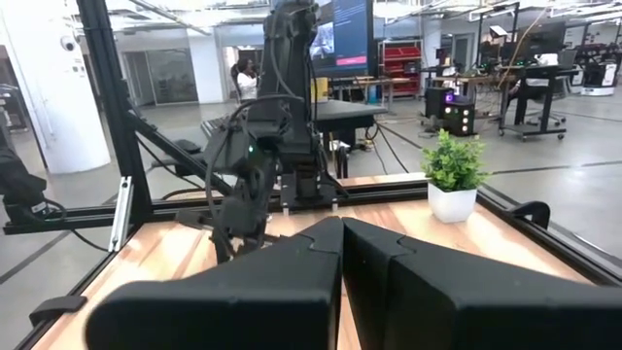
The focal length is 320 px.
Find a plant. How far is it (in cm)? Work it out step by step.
Pixel: (452, 165)
Edges: (446, 192), (461, 142)
Size in pixels = √((461 − 446)² + (192 − 142)²) = 52 px
Real size ≈ 9.3 cm
Distance = focal length × real size ÷ size in pixels = 320 × 9.3 ÷ 52 = 57.2 cm
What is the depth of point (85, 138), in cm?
357.5
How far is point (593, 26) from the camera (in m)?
4.456
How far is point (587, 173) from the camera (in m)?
2.892
